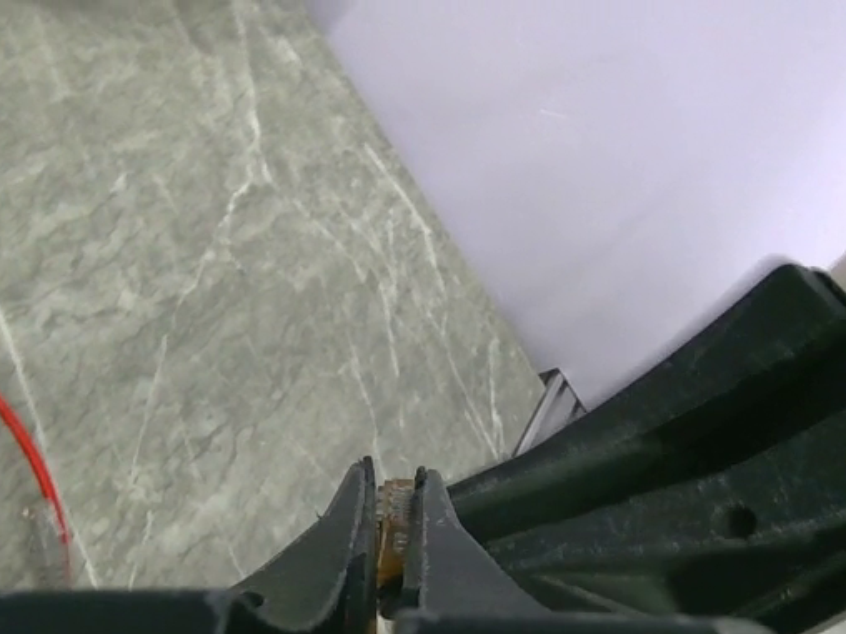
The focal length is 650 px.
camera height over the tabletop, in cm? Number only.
34.2
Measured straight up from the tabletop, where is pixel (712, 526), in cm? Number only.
29.3
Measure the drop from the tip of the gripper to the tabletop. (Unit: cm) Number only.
24.0
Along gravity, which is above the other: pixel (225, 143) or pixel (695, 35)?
pixel (695, 35)
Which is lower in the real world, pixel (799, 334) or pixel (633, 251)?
pixel (633, 251)
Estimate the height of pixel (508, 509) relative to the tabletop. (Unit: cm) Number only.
25.1
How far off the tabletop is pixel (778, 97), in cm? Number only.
29.9
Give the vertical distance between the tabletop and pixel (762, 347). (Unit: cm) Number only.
30.9
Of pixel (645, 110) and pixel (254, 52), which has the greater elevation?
pixel (645, 110)
